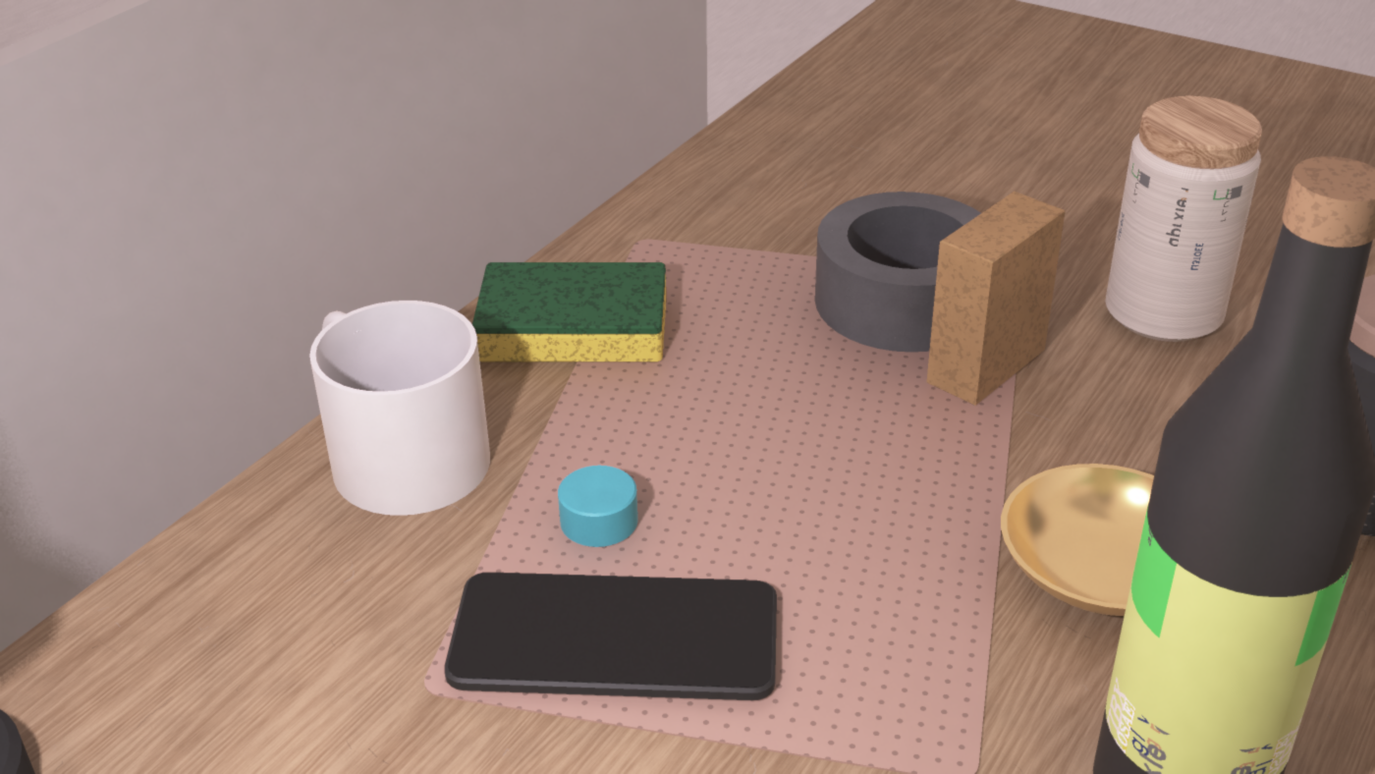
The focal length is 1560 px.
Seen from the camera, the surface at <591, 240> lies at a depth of one hundred seven centimetres.
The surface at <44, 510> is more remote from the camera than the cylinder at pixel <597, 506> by twenty-five centimetres.
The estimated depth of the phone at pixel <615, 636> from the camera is seventy-five centimetres.
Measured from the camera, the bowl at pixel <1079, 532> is eighty-one centimetres away.
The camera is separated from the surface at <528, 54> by one hundred thirty-six centimetres.
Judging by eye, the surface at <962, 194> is one hundred eleven centimetres from the camera.
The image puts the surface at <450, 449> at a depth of eighty-three centimetres.
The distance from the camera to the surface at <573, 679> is seventy-three centimetres.
